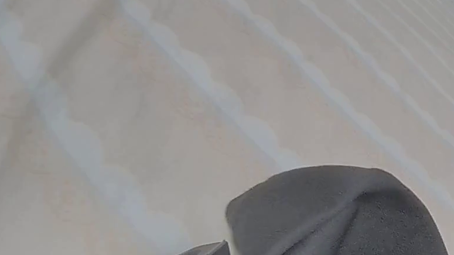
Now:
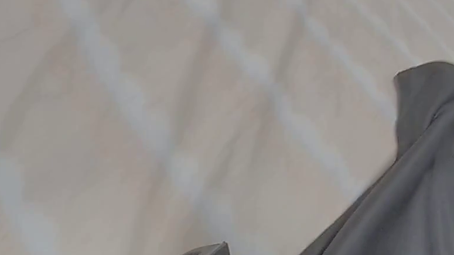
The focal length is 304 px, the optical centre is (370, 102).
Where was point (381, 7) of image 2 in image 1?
out of view
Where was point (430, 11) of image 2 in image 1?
out of view
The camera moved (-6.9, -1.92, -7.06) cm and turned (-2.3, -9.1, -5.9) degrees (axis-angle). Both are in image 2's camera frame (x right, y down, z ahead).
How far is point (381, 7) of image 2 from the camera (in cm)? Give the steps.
Match in image 1: out of view, so can't triangulate
Estimated depth ~ 32.9 cm
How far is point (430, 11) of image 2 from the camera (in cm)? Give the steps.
Match in image 1: out of view, so can't triangulate
Estimated depth ~ 40.2 cm
